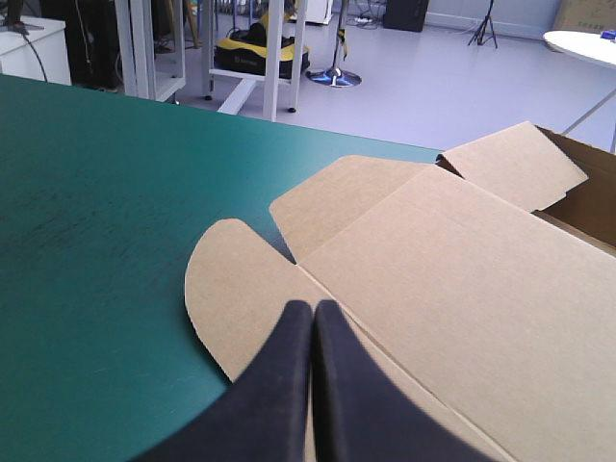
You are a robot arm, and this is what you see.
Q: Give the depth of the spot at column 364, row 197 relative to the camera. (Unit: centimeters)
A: 47.5 cm
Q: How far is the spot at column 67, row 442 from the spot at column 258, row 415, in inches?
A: 11.6 in
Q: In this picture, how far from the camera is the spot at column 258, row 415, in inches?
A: 2.8 in
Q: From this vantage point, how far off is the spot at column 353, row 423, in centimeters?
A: 6.9 cm
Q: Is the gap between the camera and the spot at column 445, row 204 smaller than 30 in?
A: yep
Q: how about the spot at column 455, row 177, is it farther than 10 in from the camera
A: yep
